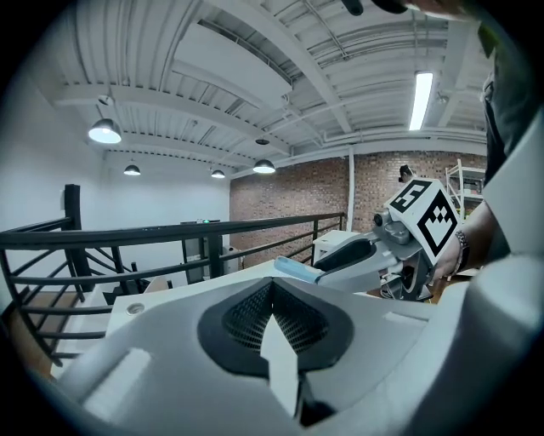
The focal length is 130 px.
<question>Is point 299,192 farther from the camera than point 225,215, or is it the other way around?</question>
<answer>Point 225,215</answer>
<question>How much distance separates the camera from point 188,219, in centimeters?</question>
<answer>479 centimeters</answer>
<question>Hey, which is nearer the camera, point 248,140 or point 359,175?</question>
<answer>Point 359,175</answer>
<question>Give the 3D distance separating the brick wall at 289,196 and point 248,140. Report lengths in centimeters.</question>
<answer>204 centimeters</answer>
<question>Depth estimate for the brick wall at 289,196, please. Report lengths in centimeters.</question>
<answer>386 centimeters</answer>
